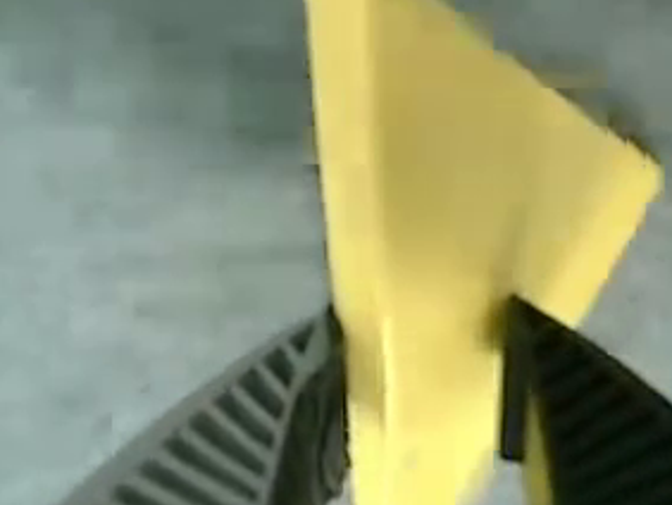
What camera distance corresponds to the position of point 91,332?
0.13m

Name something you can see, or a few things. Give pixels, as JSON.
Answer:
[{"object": "yellow triangle", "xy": [444, 151]}]

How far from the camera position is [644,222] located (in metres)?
0.13

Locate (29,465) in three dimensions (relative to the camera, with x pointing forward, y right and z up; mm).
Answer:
(145, -38, -26)

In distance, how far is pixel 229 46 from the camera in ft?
0.38

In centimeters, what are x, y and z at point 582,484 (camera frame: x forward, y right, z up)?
(9.5, 2.2, -2.1)

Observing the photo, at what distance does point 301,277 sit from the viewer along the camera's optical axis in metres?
0.13

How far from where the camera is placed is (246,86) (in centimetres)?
11.8

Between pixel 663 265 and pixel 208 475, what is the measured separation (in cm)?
6.5

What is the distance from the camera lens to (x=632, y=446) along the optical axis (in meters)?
0.10

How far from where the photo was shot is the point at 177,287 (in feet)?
0.43

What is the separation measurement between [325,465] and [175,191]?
3.5 cm

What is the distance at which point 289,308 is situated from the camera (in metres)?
0.13

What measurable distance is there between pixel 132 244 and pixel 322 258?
0.02 m
